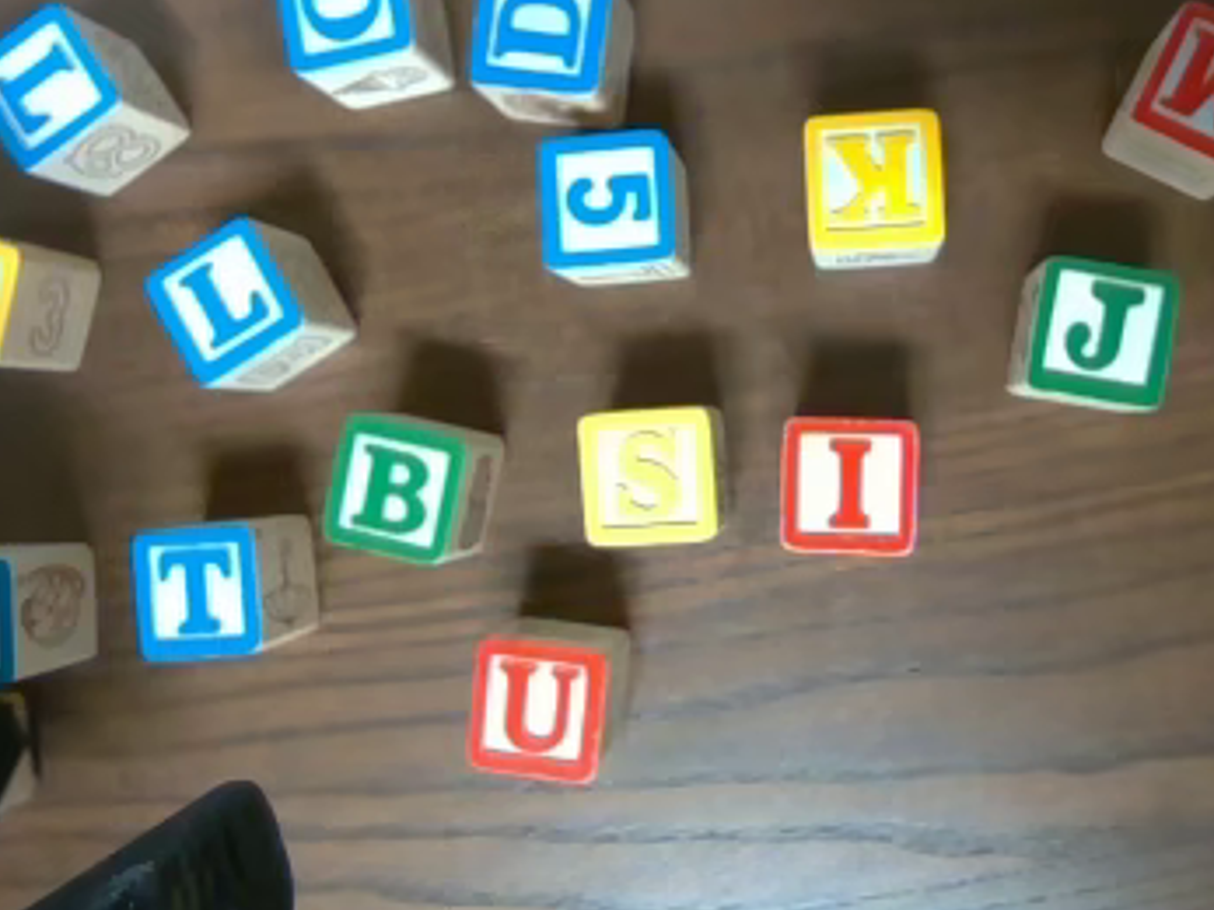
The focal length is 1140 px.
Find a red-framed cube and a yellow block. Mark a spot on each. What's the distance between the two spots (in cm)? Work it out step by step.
Red-framed cube: at (844, 456), depth ≈ 25.3 cm
Yellow block: at (652, 449), depth ≈ 25.7 cm
Difference across the image ≈ 4.3 cm
Depth difference = 25.7 - 25.3 = 0.4 cm
Distance = √(difference across the image² + depth difference²) = √(4.3² + 0.4²) = 4.3 cm
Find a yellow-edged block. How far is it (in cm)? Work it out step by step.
Location: (869, 148)
Edge pixels: (870, 112), (879, 262)
Span in pixels = √((879 - 870)² + (262 - 112)²) = 150 px
True span ≈ 3.3 cm
Distance from the camera = focal length · true span / span in pixels = 1140 · 3.3 / 150 = 25.1 cm
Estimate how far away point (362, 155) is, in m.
0.293
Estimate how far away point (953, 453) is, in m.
0.282
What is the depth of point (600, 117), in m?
0.273
